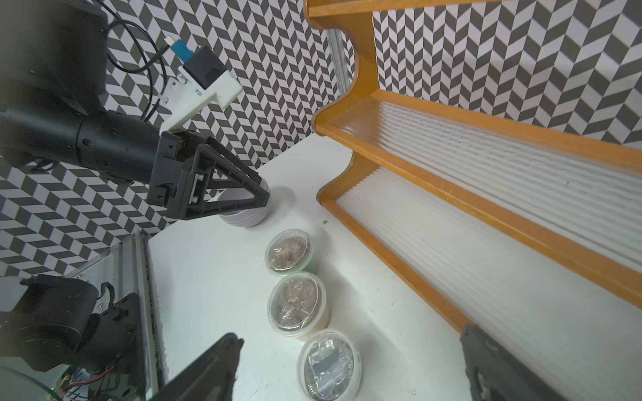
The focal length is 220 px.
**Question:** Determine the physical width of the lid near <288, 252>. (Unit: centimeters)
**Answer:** 7.4 cm

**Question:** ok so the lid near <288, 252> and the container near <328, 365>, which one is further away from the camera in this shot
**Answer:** the lid

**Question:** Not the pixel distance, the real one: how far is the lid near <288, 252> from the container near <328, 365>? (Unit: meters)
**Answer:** 0.156 m

